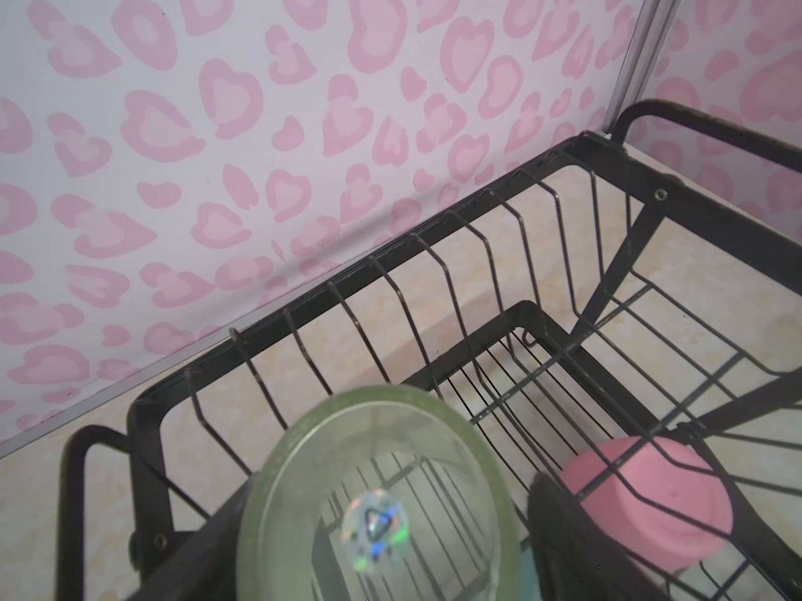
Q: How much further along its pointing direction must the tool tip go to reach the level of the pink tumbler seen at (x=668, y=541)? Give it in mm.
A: 46 mm
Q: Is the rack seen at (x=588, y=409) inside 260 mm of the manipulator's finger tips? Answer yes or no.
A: no
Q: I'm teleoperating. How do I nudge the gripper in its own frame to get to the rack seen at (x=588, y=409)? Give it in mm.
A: right by 201 mm, down by 161 mm, forward by 198 mm
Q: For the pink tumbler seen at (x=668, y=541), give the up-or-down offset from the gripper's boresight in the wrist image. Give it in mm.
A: down by 106 mm
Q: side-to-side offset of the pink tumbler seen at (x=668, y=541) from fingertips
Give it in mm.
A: right by 151 mm
